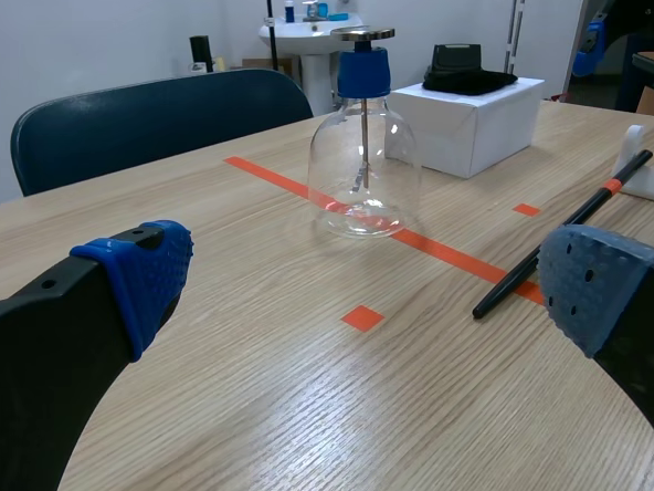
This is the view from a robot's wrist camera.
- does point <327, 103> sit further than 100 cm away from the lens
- Yes
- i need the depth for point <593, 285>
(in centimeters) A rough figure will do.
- 9 cm
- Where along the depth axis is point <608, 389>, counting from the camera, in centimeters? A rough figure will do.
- 22 cm
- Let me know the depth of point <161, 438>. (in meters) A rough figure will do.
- 0.20 m
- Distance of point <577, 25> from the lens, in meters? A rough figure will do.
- 2.50 m
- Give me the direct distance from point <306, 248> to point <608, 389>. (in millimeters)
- 218 mm
